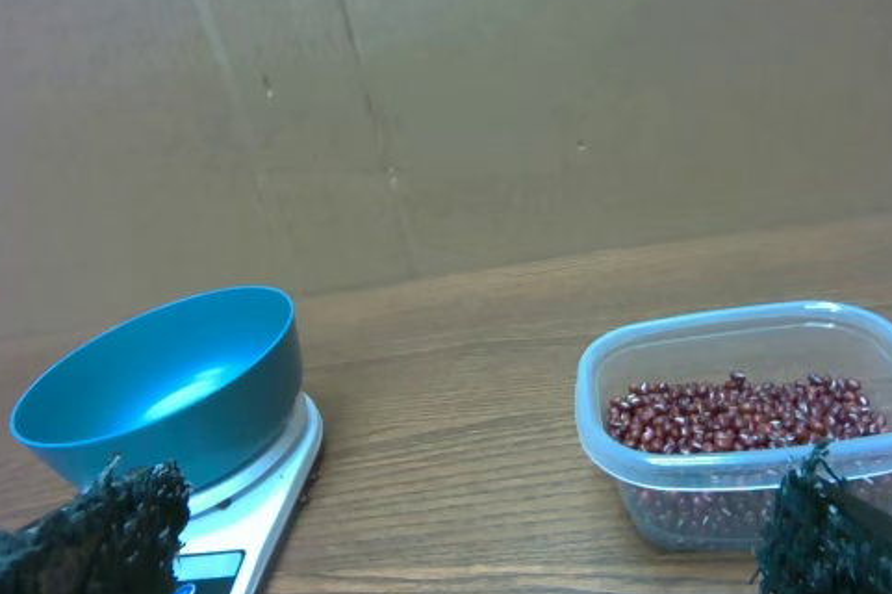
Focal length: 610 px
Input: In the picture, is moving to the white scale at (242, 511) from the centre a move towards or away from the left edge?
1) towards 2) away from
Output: 1) towards
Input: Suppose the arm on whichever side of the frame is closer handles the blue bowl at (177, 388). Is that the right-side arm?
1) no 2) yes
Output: 1) no
